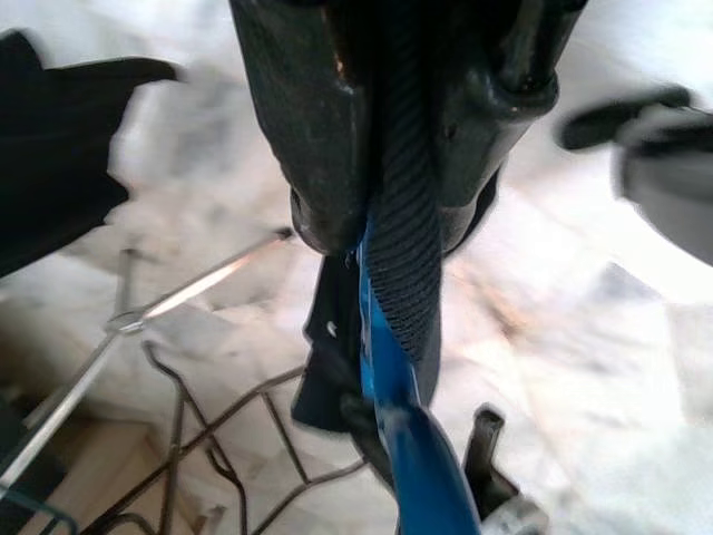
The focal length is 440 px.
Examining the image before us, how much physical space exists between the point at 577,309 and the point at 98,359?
3.039 ft

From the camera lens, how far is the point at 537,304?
927mm

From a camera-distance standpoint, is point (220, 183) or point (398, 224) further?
point (220, 183)

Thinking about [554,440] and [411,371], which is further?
[554,440]

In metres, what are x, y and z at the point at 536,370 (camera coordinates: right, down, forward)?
(0.412, 0.222, 1.012)

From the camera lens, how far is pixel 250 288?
112.9cm

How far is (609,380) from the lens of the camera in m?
0.978

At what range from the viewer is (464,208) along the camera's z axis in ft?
0.228

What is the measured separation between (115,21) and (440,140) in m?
1.065

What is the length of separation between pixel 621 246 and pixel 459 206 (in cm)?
89.7

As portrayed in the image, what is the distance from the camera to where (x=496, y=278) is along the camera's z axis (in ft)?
3.022

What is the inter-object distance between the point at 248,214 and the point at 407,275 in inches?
38.00

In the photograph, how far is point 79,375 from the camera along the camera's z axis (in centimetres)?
74.8

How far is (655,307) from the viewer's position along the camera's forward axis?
869 mm

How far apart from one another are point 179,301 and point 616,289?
859mm

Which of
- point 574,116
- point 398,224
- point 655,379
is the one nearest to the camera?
point 398,224

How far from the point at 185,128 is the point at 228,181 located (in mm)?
138

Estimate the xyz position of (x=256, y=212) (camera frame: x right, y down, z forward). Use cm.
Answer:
(-22.4, -13.8, 98.5)

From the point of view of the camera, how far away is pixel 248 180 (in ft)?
3.115

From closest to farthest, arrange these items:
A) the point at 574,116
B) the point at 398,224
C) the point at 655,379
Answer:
the point at 398,224 → the point at 574,116 → the point at 655,379

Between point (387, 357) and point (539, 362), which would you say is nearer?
point (387, 357)

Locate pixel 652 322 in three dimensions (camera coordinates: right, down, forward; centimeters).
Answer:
(59.8, 9.9, 88.8)

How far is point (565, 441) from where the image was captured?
1097 millimetres
